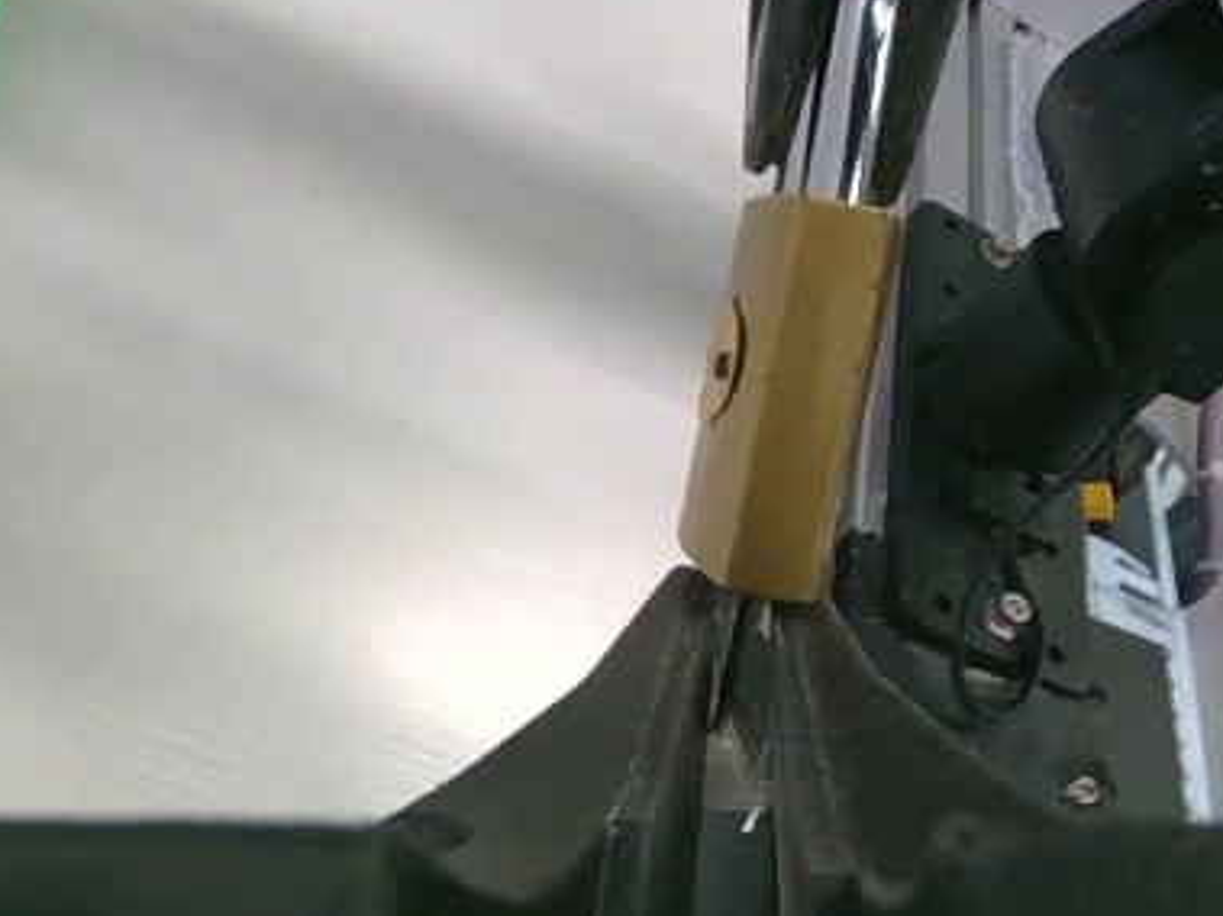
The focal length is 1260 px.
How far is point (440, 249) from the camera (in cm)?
35.6
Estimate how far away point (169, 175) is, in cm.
32.2
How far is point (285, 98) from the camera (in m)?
0.359
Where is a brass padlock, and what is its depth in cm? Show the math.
Pixel: (811, 266)
Edges: (741, 593), (825, 202)
Span in the image = √((825 - 741)² + (593 - 202)²) = 400 px
True span ≈ 3.9 cm
Distance = focal length · true span / span in the image = 1260 · 3.9 / 400 = 12.3 cm
